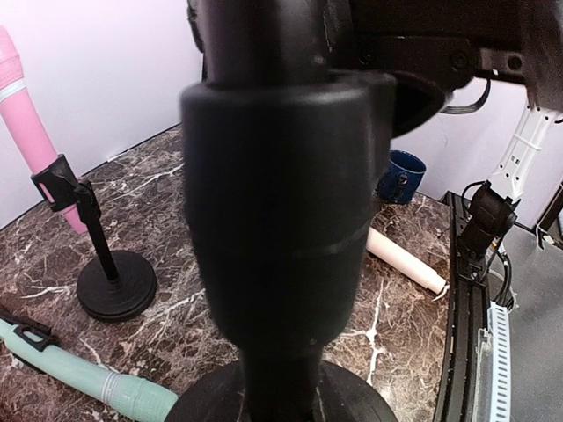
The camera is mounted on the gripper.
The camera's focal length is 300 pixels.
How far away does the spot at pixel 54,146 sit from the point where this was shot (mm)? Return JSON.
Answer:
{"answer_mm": 468}
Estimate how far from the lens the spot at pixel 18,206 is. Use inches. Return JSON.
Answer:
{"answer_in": 16.9}
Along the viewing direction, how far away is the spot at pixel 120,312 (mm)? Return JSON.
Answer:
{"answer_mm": 313}
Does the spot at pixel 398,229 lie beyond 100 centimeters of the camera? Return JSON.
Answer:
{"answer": false}
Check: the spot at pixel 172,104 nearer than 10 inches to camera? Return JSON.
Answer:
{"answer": false}
